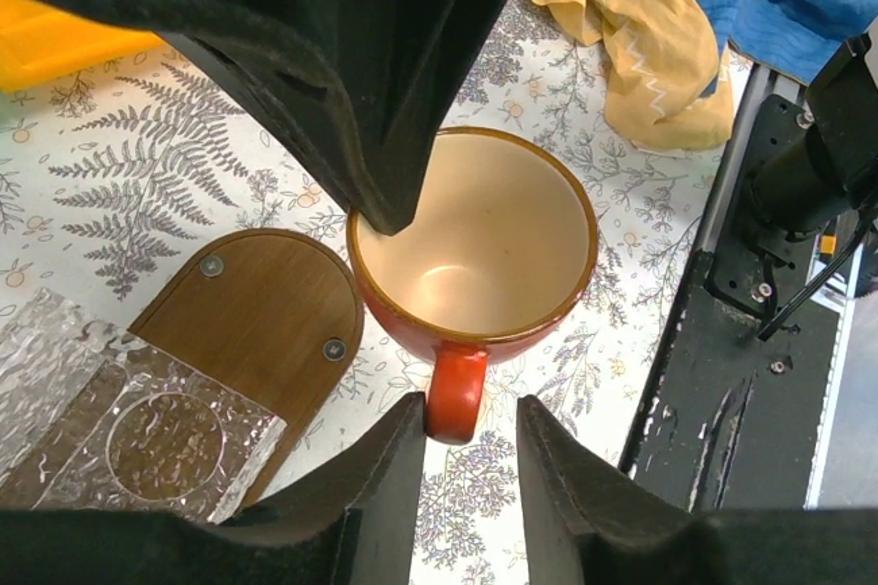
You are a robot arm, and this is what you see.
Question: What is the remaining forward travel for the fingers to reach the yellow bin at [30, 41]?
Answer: 22.8 centimetres in the pointing direction.

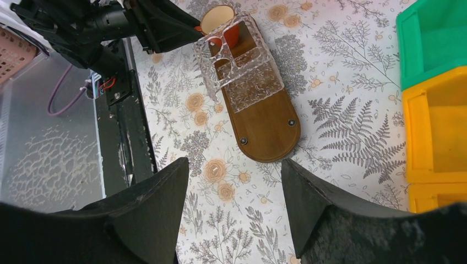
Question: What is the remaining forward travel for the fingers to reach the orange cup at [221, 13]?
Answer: 33.7 centimetres in the pointing direction.

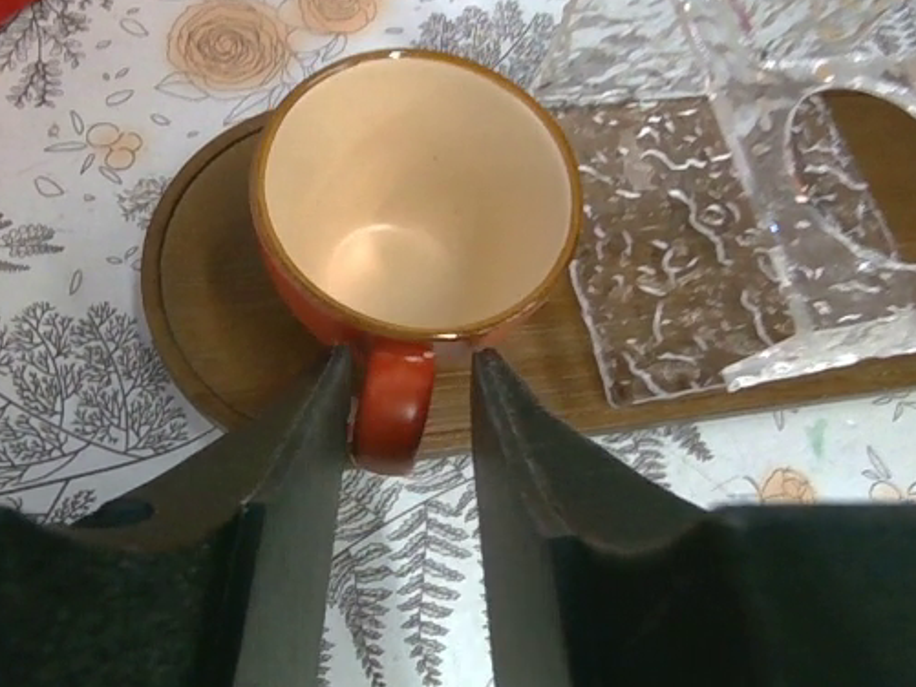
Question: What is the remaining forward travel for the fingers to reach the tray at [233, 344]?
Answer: 2.5 centimetres in the pointing direction.

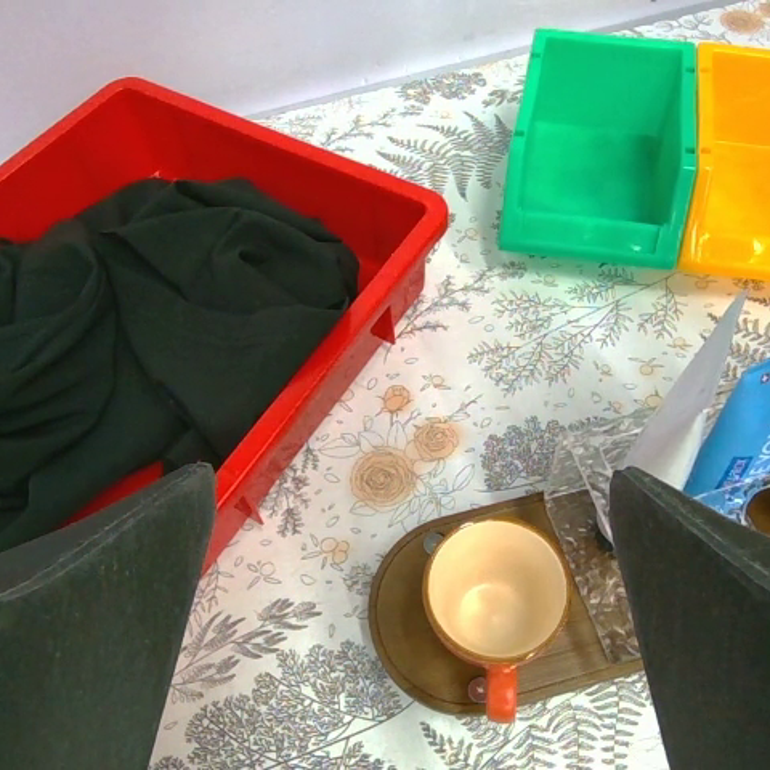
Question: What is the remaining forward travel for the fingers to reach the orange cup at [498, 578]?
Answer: 5.2 centimetres in the pointing direction.

